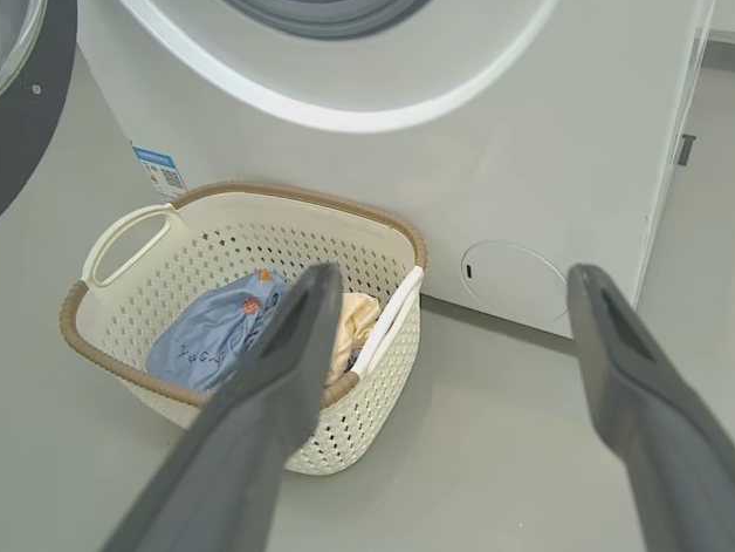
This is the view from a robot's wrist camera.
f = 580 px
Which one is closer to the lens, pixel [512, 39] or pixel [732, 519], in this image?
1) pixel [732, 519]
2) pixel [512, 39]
1) pixel [732, 519]
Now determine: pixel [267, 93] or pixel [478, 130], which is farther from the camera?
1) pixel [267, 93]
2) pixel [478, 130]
1) pixel [267, 93]
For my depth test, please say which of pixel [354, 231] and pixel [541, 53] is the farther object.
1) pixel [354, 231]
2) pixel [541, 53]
1) pixel [354, 231]
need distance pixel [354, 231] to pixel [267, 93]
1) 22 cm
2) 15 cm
2) 15 cm
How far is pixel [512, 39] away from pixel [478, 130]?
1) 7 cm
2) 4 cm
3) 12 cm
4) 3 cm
1) 7 cm
